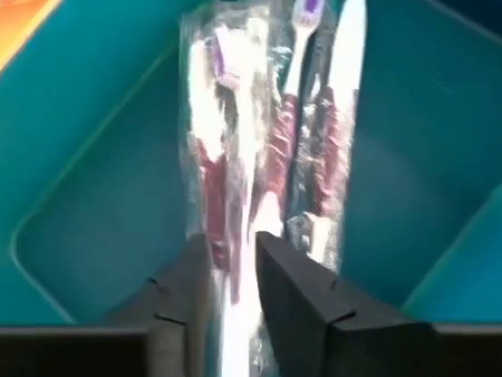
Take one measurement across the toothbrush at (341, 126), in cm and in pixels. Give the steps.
True size ≈ 1.2 cm
Endpoints: (325, 125), (353, 128)
Size in the image = √((353 - 325)² + (128 - 125)²) = 28 px
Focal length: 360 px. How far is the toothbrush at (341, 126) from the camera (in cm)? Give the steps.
Distance from the camera = focal length · true size / size in the image = 360 · 1.2 / 28 = 15.4 cm
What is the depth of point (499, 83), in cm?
15.2
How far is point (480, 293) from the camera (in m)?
0.12
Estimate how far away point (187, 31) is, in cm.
17.6
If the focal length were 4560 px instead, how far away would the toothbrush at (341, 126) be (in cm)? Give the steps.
Distance from the camera = focal length · true size / size in the image = 4560 · 1.2 / 28 = 195.4 cm
